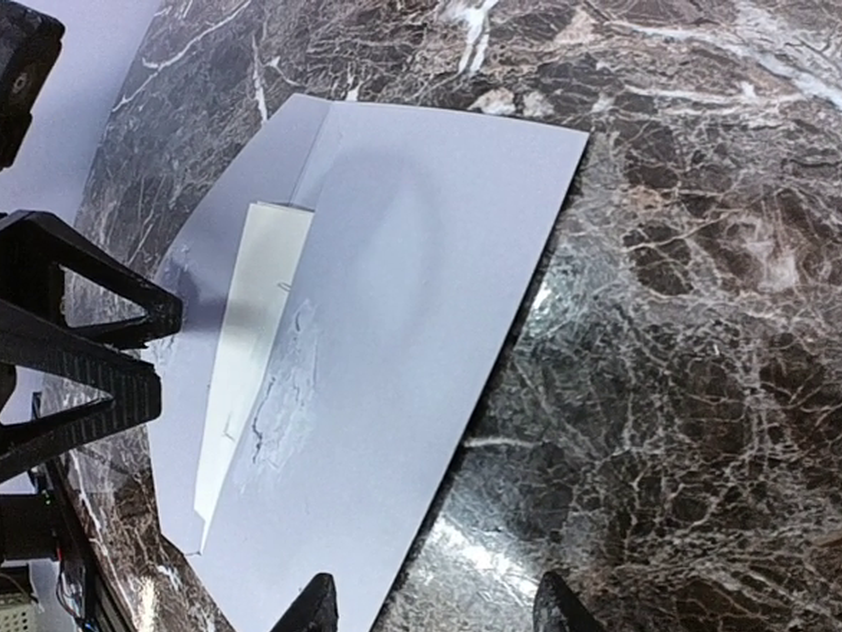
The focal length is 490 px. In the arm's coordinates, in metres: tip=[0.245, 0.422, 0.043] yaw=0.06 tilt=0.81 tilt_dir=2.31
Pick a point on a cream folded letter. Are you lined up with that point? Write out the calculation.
Cream folded letter: at (250, 338)
Where the gripper would land, going straight down: (501, 561)
Offset right in the picture ≈ -0.108 m
Offset up in the picture ≈ 0.069 m
Picture right, in the arm's axes = (cos(yaw), sin(yaw)) = (cos(0.06), sin(0.06)) = (0.998, 0.060)
Picture up, in the arm's axes = (-sin(yaw), cos(yaw)) = (-0.060, 0.998)
Move = offset right × picture right + offset up × picture up = -0.108 × (0.998, 0.060) + 0.069 × (-0.060, 0.998) = (-0.112, 0.062) m
Target = tip + move = (0.245, 0.422) + (-0.112, 0.062) = (0.133, 0.484) m
Distance to move = √((-0.112)² + 0.062²) = 0.128 m
Lined up (within 0.02 m)? 0.128 ≥ 0.02, so no
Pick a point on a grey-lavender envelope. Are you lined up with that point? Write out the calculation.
Grey-lavender envelope: at (418, 273)
Where the gripper would land, going straight down: (501, 561)
Offset right in the picture ≈ -0.025 m
Offset up in the picture ≈ 0.080 m
Picture right, in the arm's axes = (cos(yaw), sin(yaw)) = (cos(0.06), sin(0.06)) = (0.998, 0.060)
Picture up, in the arm's axes = (-sin(yaw), cos(yaw)) = (-0.060, 0.998)
Move = offset right × picture right + offset up × picture up = -0.025 × (0.998, 0.060) + 0.080 × (-0.060, 0.998) = (-0.030, 0.078) m
Target = tip + move = (0.245, 0.422) + (-0.030, 0.078) = (0.215, 0.500) m
Distance to move = √((-0.030)² + 0.078²) = 0.084 m
Lined up (within 0.02 m)? 0.084 ≥ 0.02, so no
